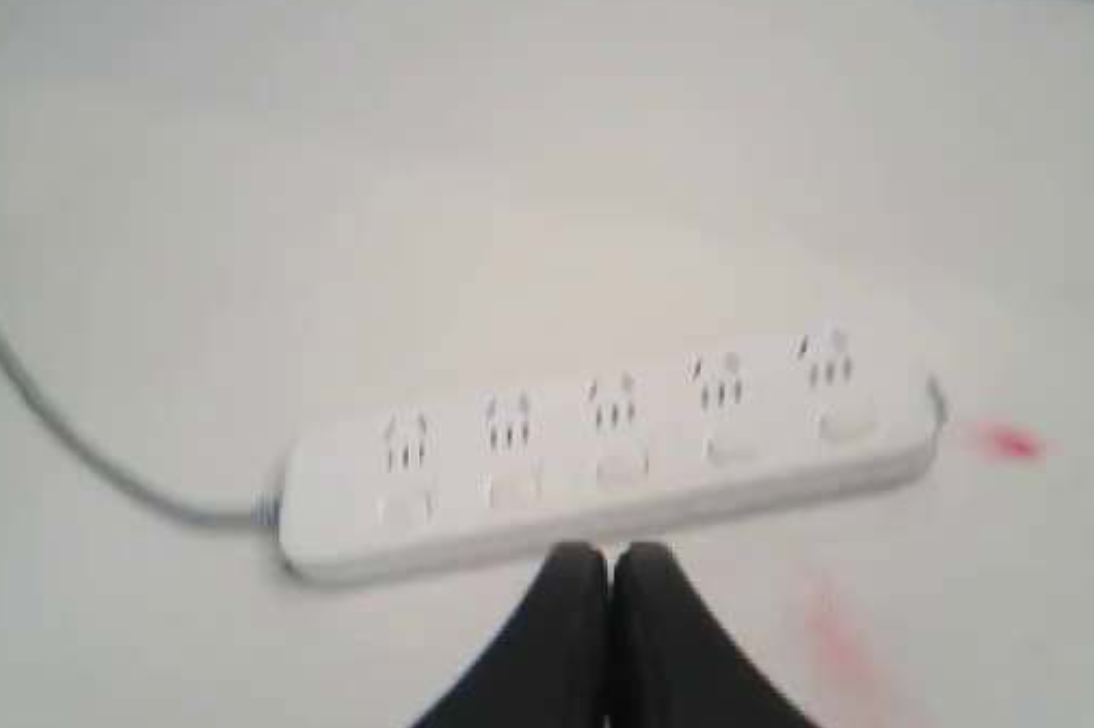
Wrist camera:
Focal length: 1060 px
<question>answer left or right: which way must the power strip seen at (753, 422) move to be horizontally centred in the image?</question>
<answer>left</answer>
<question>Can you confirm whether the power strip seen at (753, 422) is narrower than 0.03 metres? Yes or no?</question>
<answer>No.</answer>
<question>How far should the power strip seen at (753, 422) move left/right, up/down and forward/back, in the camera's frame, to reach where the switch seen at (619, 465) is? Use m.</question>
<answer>left: 0.05, down: 0.02, forward: 0.00</answer>
